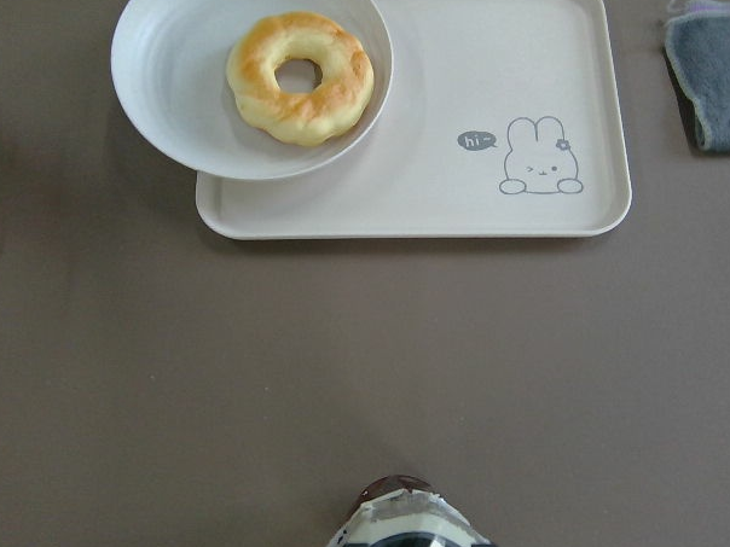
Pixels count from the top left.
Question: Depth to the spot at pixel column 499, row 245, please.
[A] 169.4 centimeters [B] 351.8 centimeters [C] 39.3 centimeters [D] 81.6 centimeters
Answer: C

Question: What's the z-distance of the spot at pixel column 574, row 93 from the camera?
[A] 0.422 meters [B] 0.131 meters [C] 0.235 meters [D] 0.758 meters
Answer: A

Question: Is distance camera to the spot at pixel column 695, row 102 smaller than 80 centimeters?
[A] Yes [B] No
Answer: A

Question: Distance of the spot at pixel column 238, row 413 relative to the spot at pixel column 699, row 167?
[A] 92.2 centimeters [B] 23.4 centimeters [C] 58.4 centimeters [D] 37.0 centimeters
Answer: D

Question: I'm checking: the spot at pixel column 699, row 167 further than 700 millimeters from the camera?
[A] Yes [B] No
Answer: B

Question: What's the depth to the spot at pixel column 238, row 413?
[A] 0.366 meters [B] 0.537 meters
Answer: A

